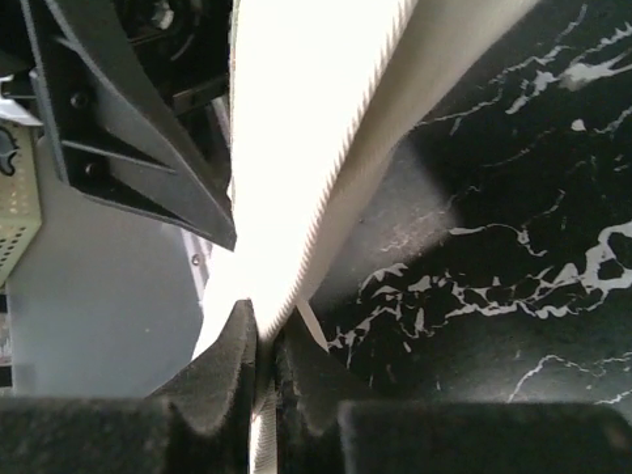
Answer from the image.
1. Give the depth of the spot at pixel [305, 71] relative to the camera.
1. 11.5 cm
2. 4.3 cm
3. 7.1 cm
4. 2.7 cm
1
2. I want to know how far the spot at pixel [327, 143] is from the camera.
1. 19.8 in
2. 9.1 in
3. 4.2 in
3
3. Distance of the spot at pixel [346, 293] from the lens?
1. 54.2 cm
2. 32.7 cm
2
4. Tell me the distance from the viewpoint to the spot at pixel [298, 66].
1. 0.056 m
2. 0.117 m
2
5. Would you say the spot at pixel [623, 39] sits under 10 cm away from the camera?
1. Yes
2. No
2
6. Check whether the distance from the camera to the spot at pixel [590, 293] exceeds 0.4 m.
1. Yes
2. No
2
